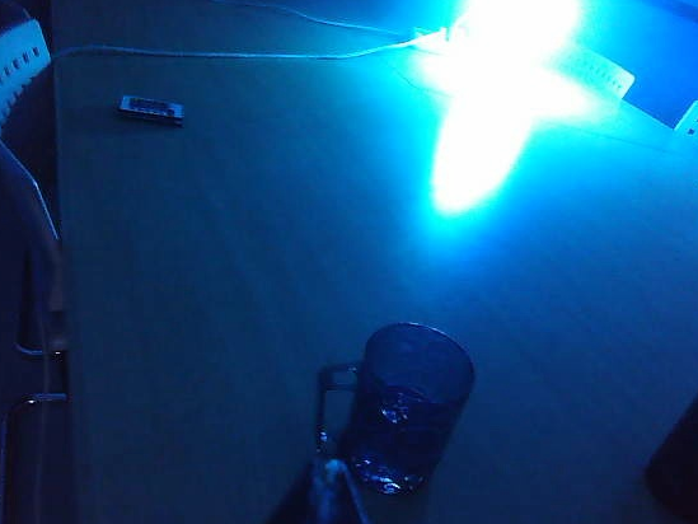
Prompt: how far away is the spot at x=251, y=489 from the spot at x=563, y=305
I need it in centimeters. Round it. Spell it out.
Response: Forty-one centimetres

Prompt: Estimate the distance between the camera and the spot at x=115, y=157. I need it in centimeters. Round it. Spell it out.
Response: Seventy centimetres

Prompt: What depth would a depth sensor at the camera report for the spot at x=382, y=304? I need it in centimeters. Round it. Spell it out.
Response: Fifty-eight centimetres

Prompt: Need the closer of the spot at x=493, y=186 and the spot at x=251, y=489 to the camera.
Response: The spot at x=251, y=489

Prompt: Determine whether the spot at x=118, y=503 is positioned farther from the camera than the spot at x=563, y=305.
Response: No

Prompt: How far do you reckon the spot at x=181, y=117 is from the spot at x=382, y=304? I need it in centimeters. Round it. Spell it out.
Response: Forty-three centimetres

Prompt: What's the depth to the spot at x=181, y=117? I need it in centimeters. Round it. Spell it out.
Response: Eighty-two centimetres

